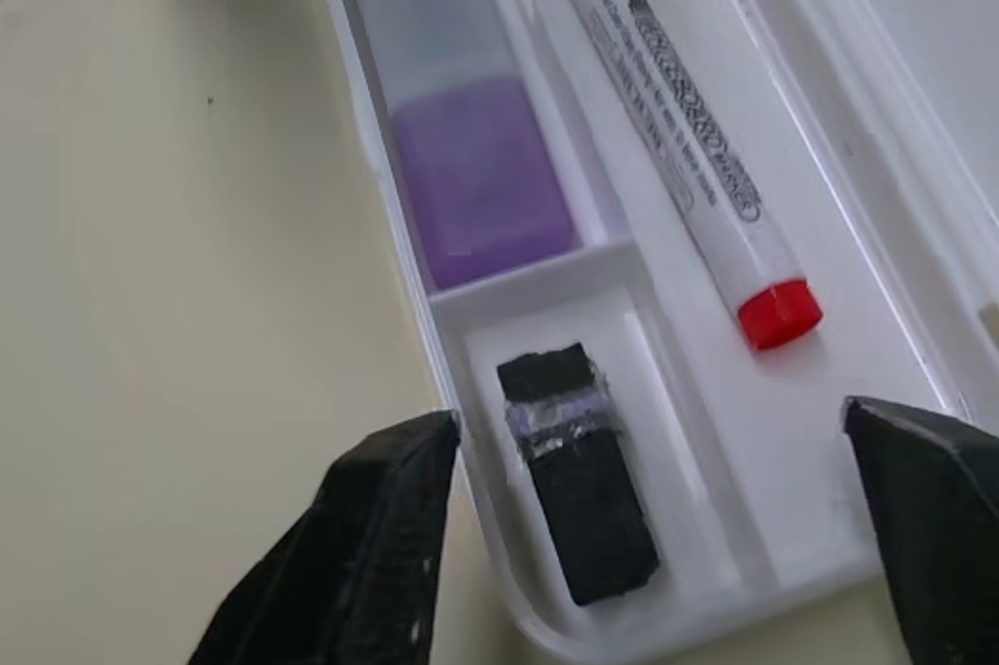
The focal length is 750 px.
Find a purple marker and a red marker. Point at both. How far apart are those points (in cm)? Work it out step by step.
Purple marker: pixel (485, 174), depth ~ 14.0 cm
Red marker: pixel (664, 100), depth ~ 13.7 cm
Gap in the image plane ~ 3.6 cm
Depth gap = 14.0 - 13.7 = 0.3 cm
Total distance = sqrt(gap in the image plane**2 + depth gap**2) = sqrt(3.6**2 + 0.3**2) = 3.6 cm
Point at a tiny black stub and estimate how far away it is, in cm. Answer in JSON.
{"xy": [578, 469], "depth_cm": 11.3}
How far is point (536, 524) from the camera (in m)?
0.120
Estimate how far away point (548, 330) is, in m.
0.132
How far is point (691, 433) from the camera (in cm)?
12.6
